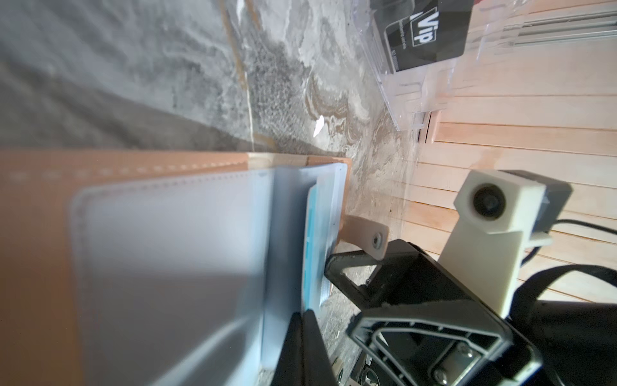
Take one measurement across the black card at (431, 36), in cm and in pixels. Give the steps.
Real size ≈ 5.7 cm
Edges: (381, 36), (466, 36)
Size in the image = 466 − 381 = 85 px
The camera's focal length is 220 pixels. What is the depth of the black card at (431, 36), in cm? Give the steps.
Depth = focal length × real size ÷ size in the image = 220 × 5.7 ÷ 85 = 14.8 cm
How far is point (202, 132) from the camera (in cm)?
6.3
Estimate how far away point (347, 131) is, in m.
0.150
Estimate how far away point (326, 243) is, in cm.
13.1
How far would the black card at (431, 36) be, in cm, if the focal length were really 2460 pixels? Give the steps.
Depth = focal length × real size ÷ size in the image = 2460 × 5.7 ÷ 85 = 165.0 cm
